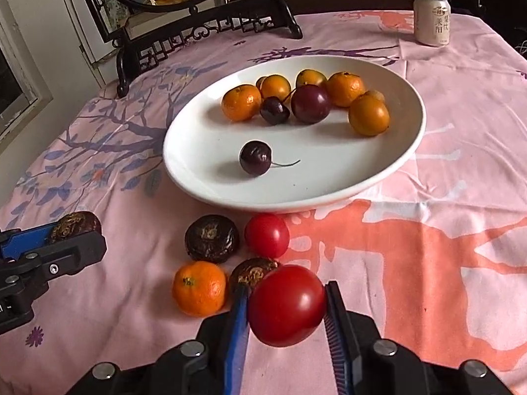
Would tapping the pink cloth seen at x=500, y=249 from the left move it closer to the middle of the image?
No.
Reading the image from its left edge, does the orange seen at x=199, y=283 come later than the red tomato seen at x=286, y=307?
No.
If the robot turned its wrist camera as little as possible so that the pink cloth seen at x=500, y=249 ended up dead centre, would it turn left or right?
Right.
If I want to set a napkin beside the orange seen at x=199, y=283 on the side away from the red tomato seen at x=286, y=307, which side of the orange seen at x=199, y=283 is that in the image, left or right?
Left.
